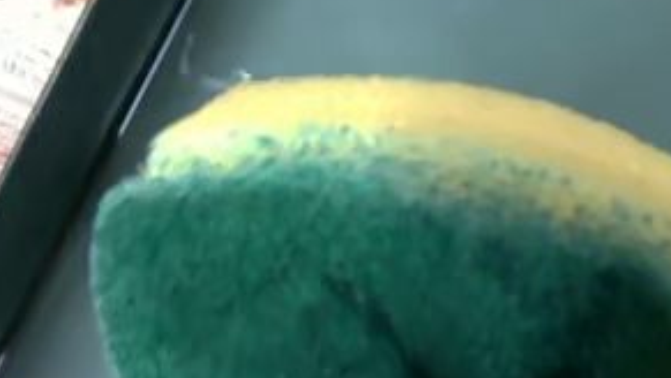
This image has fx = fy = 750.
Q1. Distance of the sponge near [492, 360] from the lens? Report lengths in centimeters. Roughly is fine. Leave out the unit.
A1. 7

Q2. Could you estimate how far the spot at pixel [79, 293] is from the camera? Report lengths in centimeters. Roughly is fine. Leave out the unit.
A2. 17

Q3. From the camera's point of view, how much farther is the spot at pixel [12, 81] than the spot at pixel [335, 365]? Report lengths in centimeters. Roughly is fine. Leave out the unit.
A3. 10

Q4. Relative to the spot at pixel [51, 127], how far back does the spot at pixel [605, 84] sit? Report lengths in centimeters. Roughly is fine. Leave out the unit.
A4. 4

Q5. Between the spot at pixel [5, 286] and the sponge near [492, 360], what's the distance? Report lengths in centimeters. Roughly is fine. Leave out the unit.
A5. 12

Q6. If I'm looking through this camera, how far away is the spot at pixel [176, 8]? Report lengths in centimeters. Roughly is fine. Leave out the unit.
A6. 17

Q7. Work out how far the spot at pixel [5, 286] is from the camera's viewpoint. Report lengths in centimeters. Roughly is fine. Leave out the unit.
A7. 16

